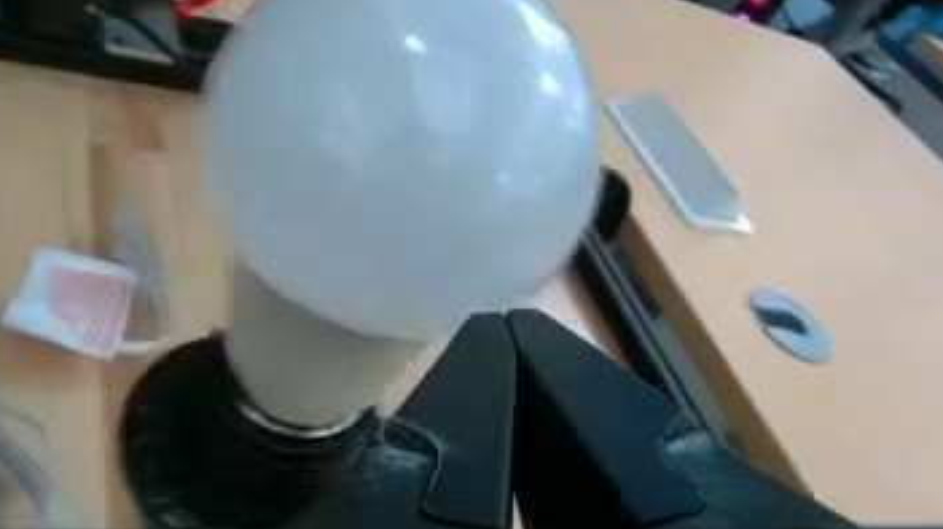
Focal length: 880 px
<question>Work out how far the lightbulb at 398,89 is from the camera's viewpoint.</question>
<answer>Approx. 0.103 m</answer>
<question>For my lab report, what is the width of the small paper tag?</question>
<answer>Approx. 0.049 m</answer>
